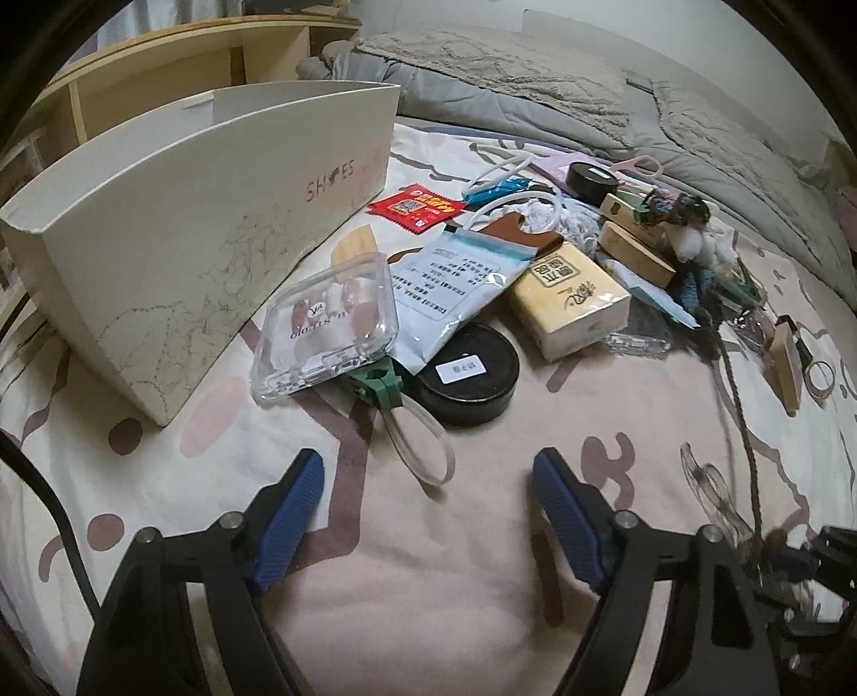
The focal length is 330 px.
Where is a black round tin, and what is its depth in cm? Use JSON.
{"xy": [466, 370], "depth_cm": 14.5}
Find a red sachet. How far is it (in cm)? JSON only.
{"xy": [418, 206], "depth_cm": 27.6}
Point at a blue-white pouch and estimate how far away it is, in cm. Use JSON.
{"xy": [461, 273], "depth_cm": 16.9}
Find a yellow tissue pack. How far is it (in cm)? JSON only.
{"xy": [568, 300], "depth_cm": 15.7}
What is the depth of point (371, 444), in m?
0.135
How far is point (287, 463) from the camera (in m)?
0.125
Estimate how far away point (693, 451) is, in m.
0.131
